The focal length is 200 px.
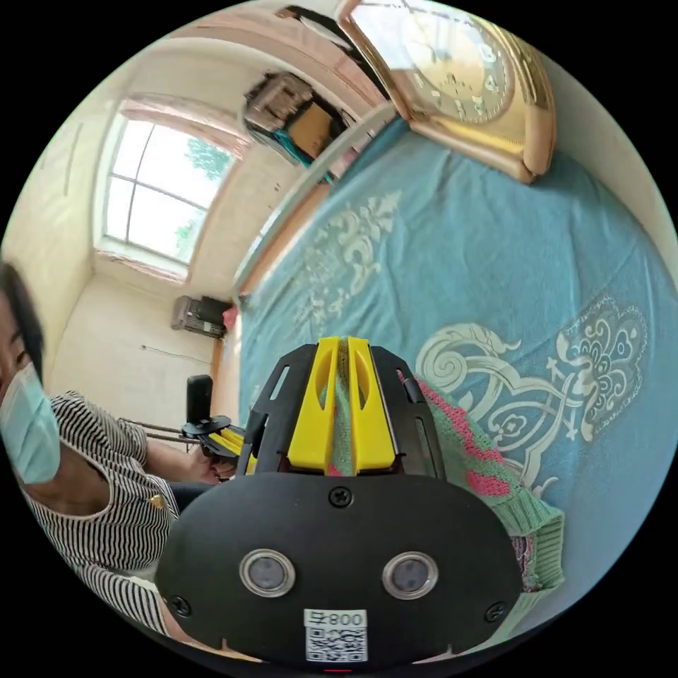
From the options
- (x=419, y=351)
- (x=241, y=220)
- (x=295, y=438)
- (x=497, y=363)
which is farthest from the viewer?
(x=241, y=220)

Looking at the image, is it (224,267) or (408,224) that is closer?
(408,224)

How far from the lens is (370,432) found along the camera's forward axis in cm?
6.8

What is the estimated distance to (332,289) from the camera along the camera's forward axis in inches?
13.65

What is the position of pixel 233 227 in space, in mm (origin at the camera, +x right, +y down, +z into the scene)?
(-1429, -1536, 2124)

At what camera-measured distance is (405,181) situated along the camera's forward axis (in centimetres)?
26.1

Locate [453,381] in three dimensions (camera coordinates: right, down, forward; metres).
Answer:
(0.110, 0.036, 0.174)

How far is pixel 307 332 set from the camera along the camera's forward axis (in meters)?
0.373

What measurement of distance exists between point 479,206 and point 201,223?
129.83 inches

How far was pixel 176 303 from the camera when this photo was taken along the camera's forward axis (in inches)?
110.37

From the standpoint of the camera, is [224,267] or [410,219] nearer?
[410,219]

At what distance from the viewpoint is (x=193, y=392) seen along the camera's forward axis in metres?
0.240

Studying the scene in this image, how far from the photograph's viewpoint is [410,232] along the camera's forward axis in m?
0.242

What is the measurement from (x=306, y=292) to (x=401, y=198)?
10.26 inches

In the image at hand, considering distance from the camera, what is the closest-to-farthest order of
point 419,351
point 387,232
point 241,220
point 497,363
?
point 497,363 < point 419,351 < point 387,232 < point 241,220

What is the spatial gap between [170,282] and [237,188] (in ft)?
6.645

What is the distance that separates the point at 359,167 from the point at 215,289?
347.2 cm

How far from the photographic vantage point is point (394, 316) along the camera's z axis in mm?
242

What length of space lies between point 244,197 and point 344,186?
2.275m

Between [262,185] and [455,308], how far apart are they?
2.563 metres

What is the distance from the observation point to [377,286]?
272 mm

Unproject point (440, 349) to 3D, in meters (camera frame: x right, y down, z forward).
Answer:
(0.103, 0.006, 0.191)
